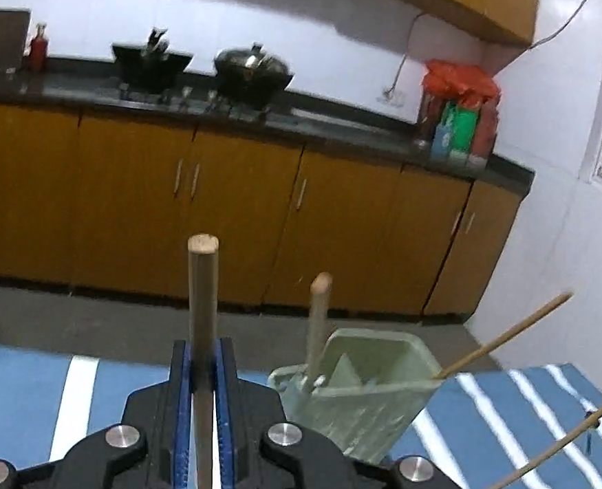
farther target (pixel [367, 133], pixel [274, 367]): pixel [367, 133]
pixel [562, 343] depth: 1.60 meters
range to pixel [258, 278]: 1.67 meters
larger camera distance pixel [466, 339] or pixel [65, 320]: pixel [466, 339]
